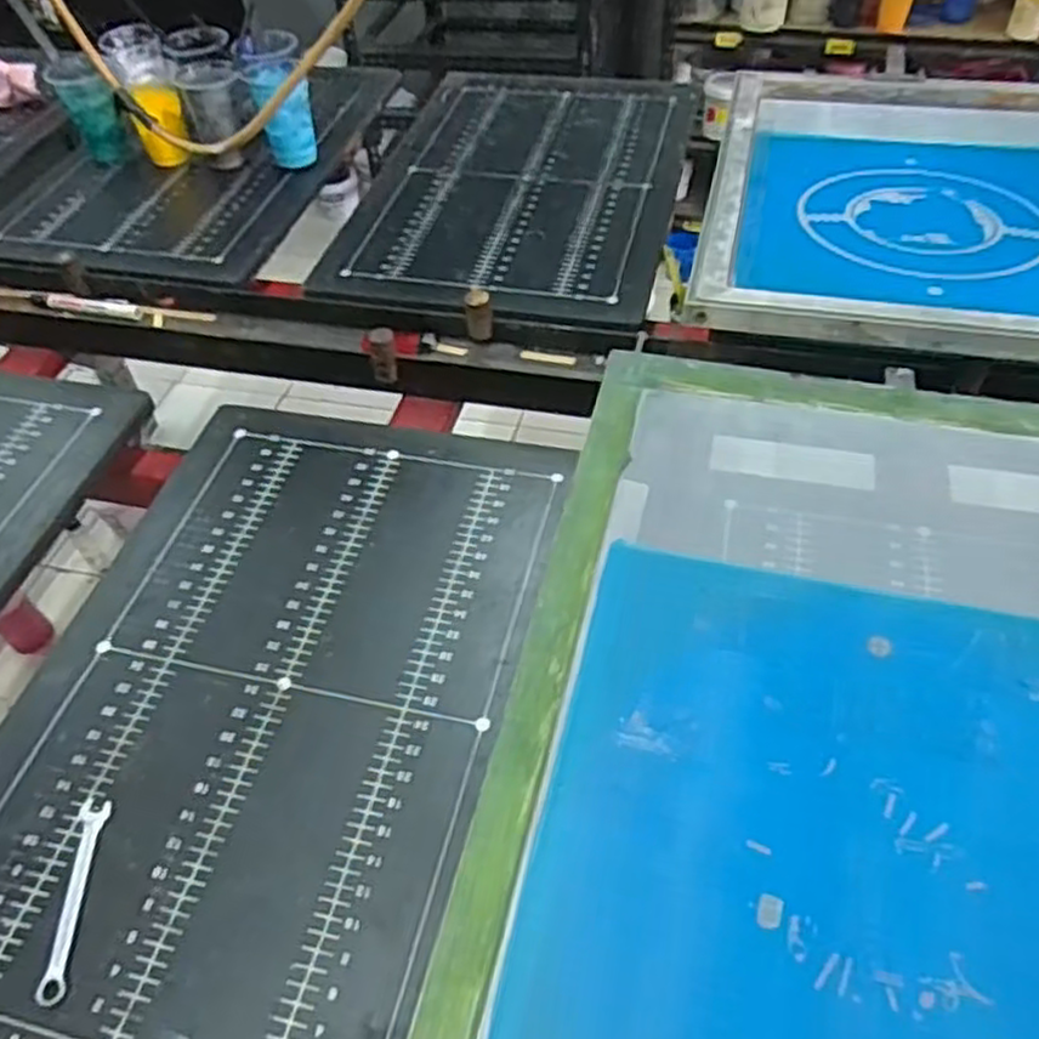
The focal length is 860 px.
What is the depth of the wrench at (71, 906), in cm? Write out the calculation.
Edge pixels: (97, 804), (46, 1008)
Real size across the view ≈ 13.8 cm
Size in the image = √((97 - 46)² + (1008 - 804)²) = 210 px
Depth = focal length · real size / size in the image = 860 · 13.8 / 210 = 56.5 cm
